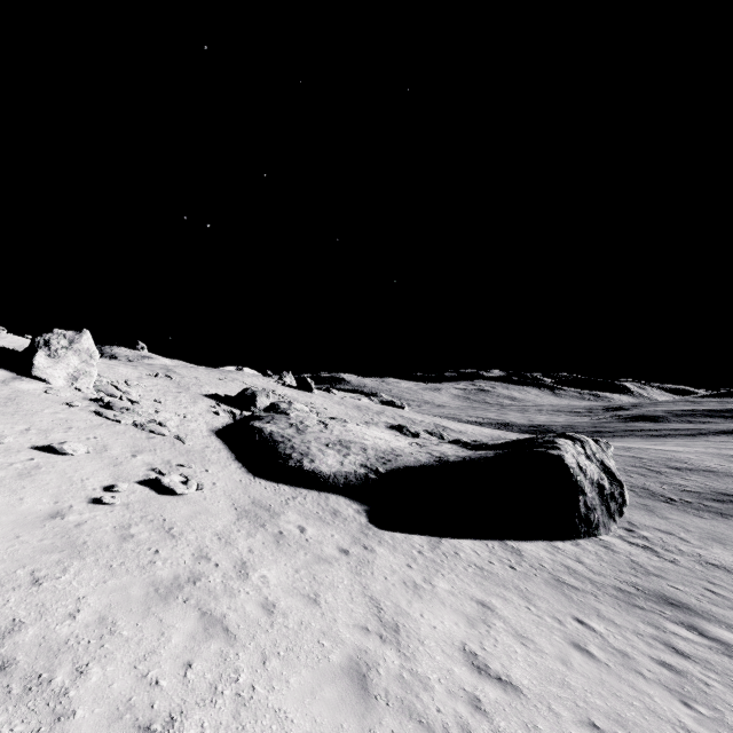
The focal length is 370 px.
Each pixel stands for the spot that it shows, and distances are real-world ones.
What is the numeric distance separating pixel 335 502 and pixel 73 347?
17.3 m

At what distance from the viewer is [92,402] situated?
18.9m

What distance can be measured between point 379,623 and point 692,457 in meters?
59.0

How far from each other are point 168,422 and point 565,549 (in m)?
21.1

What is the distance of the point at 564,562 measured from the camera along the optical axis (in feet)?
49.7

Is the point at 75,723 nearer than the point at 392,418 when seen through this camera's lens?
Yes

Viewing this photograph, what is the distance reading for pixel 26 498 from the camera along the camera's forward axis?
9.44m

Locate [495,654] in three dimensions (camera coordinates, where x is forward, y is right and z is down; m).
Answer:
(7.70, 2.71, 6.05)

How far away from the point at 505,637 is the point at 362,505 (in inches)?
371

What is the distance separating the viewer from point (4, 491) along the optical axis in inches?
370

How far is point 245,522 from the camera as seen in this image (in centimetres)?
1176

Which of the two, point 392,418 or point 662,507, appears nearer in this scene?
point 662,507

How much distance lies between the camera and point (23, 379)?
1805cm

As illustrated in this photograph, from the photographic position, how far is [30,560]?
7.22m

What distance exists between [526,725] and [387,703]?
229 centimetres

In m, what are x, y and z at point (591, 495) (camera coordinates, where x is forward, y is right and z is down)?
(20.47, 12.57, 7.20)

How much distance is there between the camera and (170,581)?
7.69m

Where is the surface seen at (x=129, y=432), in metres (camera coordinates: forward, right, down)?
(17.09, -11.03, 3.07)

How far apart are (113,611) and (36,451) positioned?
8705 millimetres

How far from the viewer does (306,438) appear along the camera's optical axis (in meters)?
22.0

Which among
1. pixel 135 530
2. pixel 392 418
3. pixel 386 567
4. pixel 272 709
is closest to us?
pixel 272 709

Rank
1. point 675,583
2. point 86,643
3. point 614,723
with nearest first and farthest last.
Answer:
point 86,643 < point 614,723 < point 675,583

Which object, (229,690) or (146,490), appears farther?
(146,490)
